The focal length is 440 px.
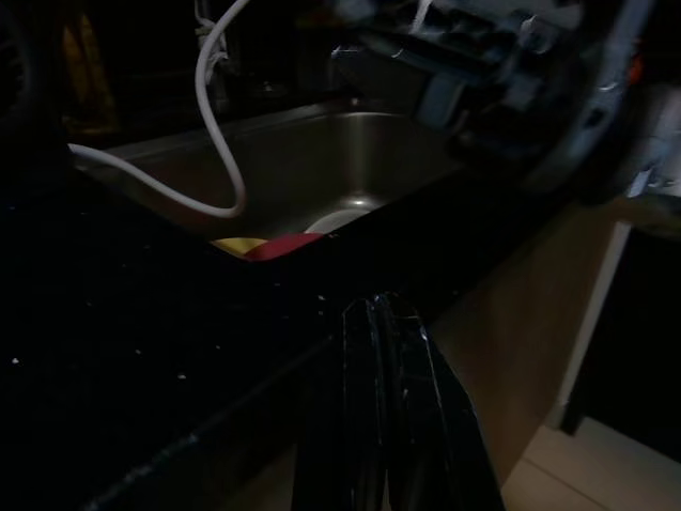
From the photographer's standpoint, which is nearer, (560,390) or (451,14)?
(451,14)

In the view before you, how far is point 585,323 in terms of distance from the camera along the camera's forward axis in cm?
90.7

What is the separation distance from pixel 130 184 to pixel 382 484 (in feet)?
1.77

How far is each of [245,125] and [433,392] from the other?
24.47 inches

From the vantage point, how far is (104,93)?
20.26 inches

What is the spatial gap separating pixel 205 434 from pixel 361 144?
657mm

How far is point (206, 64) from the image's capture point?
48.9 cm

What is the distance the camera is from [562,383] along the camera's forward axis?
96.7cm

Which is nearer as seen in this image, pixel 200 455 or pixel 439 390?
pixel 439 390

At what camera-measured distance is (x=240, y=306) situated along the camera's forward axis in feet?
0.67

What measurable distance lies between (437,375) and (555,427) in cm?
115.6

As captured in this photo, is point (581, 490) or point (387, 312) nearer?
point (387, 312)

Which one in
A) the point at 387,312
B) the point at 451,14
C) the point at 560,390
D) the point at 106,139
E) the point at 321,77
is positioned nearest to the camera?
the point at 387,312

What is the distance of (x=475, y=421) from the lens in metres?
0.07

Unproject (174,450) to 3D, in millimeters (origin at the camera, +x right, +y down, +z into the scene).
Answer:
(-53, 63, 139)

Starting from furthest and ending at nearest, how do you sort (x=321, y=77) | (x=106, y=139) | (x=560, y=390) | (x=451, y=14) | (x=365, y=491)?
(x=560, y=390) → (x=321, y=77) → (x=106, y=139) → (x=451, y=14) → (x=365, y=491)

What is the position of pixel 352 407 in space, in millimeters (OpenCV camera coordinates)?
(2, 25, 70)

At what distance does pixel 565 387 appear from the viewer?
97.3 centimetres

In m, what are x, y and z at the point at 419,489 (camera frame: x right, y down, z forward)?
(0.011, 0.034, 0.062)

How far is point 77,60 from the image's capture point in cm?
48.8

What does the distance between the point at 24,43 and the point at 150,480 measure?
33.7 cm

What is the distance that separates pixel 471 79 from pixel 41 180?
13.50 inches

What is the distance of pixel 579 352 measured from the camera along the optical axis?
3.056 ft
